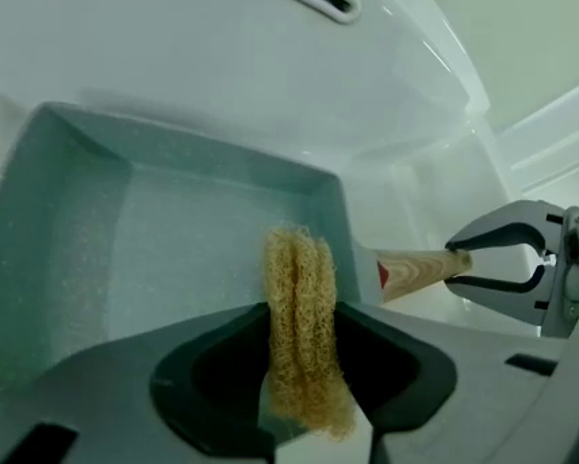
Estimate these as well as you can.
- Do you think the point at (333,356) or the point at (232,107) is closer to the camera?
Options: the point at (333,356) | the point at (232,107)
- the point at (333,356)
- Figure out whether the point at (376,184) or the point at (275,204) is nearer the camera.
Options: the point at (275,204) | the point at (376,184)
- the point at (275,204)
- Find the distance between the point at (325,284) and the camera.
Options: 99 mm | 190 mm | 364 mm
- 99 mm
